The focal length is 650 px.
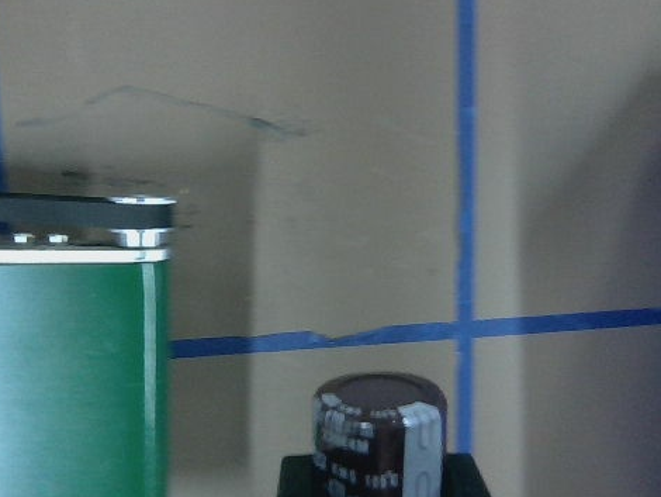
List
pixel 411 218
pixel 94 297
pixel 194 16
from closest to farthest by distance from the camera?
pixel 94 297
pixel 194 16
pixel 411 218

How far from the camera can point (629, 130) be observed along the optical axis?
1.133 ft

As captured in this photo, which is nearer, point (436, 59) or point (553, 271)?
point (436, 59)

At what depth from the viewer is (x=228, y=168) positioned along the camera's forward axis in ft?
1.074

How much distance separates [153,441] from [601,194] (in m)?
0.258

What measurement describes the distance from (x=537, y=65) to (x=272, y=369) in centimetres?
21.0

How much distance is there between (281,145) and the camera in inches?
12.93

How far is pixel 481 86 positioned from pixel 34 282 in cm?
23.1

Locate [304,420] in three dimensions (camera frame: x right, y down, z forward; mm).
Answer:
(-14, 92, 350)

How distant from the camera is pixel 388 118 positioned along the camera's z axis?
332 millimetres

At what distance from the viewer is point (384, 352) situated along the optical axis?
350mm

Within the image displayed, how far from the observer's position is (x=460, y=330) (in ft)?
1.159

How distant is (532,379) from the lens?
0.362 m

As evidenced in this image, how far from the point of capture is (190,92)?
32.1cm

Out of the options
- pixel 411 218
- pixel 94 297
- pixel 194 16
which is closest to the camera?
pixel 94 297

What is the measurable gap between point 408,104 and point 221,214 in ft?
0.362

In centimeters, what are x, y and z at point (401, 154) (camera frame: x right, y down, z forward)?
(3.7, -4.9, 33.5)

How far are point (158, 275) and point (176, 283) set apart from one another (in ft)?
0.212

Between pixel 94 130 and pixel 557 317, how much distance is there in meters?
0.262

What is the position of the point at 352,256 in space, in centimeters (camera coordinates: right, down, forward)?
(1.1, 0.4, 34.1)

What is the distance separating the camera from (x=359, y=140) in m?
0.332

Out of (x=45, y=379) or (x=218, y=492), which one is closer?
(x=45, y=379)

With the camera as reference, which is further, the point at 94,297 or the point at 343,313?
the point at 343,313
